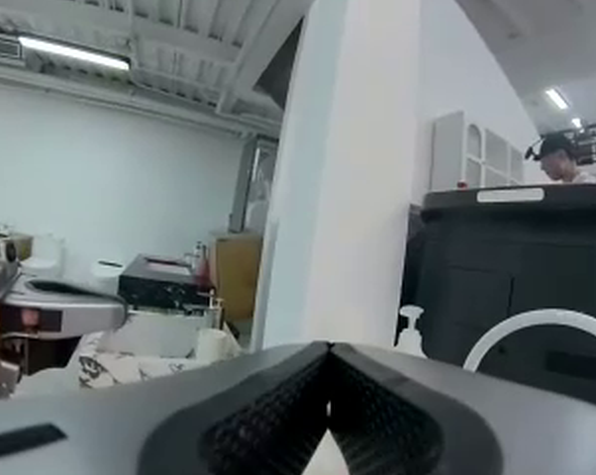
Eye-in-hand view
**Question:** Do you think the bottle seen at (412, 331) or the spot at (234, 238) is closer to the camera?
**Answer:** bottle seen at (412, 331)

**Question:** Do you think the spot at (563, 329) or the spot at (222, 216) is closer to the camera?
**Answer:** spot at (563, 329)

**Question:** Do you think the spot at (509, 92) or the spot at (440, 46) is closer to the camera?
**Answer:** spot at (440, 46)

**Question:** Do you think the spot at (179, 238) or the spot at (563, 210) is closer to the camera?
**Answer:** spot at (563, 210)

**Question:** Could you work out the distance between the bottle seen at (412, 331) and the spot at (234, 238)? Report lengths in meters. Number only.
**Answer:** 1.30

